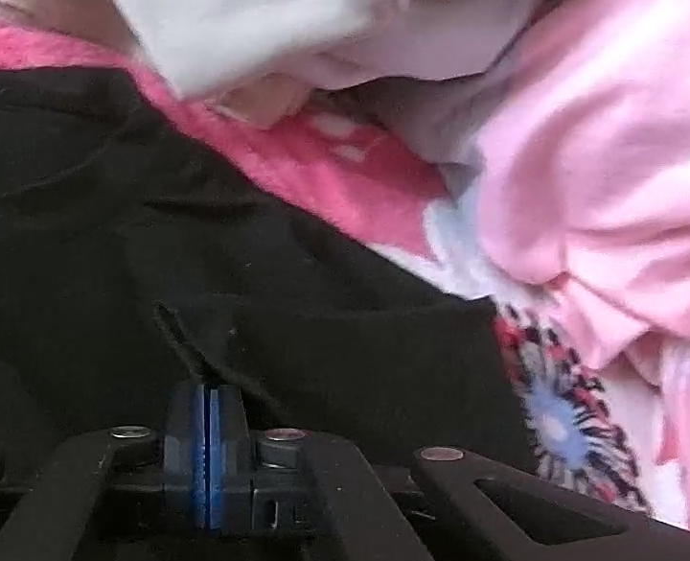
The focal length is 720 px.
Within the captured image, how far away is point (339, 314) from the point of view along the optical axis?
9.20 inches

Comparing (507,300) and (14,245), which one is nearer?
(14,245)

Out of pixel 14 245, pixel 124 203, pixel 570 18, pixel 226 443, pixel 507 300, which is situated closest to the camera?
pixel 226 443

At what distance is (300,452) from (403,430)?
125mm

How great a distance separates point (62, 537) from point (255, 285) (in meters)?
0.154

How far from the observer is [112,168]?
0.212 meters

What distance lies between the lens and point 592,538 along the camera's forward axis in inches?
3.05

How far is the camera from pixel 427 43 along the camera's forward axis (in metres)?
0.284

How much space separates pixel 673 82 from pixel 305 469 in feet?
0.801

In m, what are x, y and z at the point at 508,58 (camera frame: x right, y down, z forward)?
(0.074, -0.095, 0.300)

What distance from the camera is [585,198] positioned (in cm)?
31.5

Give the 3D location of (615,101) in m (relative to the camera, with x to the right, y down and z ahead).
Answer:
(0.115, -0.071, 0.279)

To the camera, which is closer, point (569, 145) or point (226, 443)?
point (226, 443)

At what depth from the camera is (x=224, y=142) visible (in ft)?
0.895

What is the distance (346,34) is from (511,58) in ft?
0.289

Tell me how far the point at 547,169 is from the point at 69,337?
223mm

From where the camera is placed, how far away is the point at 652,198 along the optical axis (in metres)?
0.293

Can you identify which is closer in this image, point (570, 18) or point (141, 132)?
point (141, 132)

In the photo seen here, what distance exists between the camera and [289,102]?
29.7 centimetres

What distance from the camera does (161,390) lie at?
0.177m

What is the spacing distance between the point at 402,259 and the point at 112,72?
141mm

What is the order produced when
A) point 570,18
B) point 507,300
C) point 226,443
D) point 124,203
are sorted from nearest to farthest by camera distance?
1. point 226,443
2. point 124,203
3. point 570,18
4. point 507,300

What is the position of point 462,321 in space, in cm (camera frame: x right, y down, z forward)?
(4.5, 1.6, 27.3)
